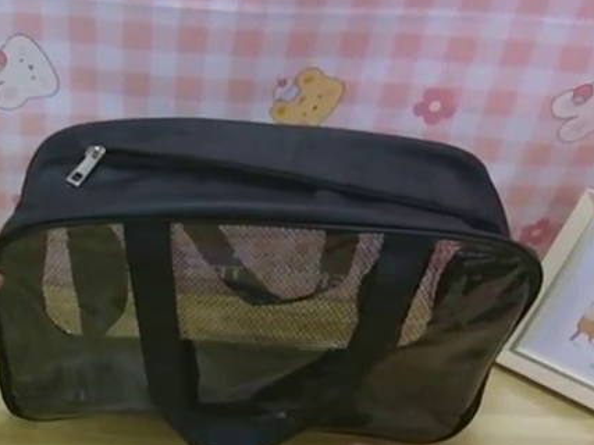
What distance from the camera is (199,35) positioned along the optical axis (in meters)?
0.609

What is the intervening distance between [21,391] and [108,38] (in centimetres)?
33.7

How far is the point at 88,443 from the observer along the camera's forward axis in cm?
52.0

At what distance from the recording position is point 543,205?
0.728m

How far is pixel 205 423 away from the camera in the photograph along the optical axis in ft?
1.636

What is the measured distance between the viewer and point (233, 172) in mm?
459

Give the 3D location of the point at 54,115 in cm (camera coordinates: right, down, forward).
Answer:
(-22.4, -11.1, 63.7)

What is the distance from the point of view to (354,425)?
58.8 cm

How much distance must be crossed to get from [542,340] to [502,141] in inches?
8.23

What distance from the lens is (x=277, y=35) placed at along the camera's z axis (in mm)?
621

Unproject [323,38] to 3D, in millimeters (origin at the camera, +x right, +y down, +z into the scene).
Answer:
(19, -171, 631)

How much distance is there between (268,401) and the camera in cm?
52.0

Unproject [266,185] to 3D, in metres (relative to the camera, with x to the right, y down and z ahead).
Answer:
(-0.020, -0.026, 0.454)

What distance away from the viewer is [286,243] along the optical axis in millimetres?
714
